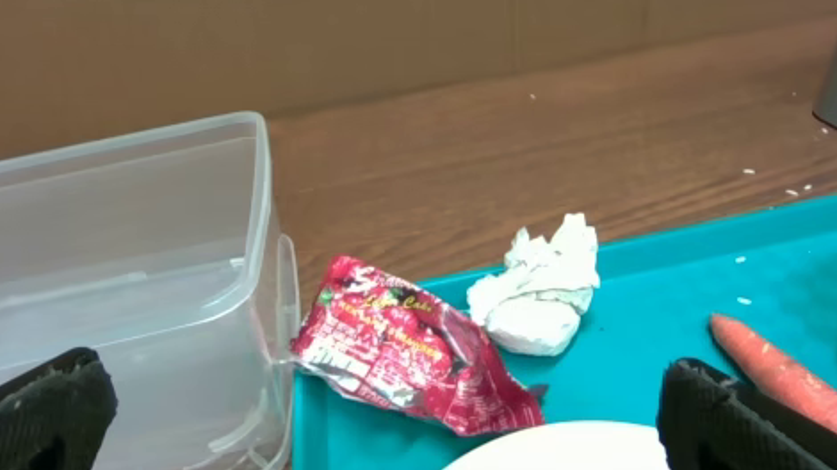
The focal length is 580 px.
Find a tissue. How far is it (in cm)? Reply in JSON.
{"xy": [538, 291], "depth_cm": 29.0}
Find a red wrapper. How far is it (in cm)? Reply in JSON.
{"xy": [412, 362], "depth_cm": 28.0}
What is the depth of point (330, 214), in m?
0.447
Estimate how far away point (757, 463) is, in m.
0.072
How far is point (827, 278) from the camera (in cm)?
30.9
